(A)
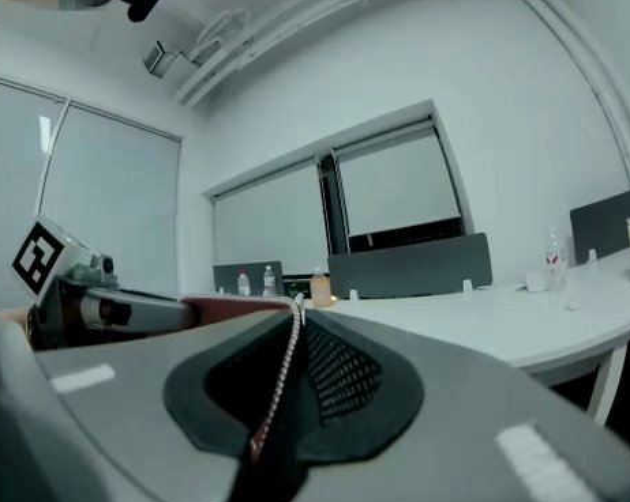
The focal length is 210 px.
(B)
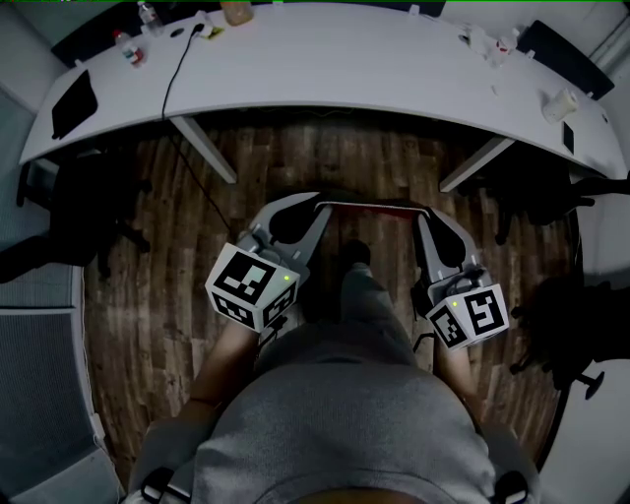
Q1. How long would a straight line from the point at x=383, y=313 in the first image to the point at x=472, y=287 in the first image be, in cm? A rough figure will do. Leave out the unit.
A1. 43

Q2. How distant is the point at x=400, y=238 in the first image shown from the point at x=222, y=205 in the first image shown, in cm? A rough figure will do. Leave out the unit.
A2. 164

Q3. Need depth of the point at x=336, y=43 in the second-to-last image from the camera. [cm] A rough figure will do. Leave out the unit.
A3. 110

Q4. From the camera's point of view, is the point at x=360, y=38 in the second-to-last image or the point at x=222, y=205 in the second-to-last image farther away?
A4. point at x=222, y=205 in the second-to-last image

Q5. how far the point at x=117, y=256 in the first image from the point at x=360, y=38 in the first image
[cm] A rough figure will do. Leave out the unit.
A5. 252

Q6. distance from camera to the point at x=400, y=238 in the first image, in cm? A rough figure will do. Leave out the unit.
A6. 124

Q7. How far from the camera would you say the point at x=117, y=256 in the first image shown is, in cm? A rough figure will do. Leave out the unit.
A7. 122

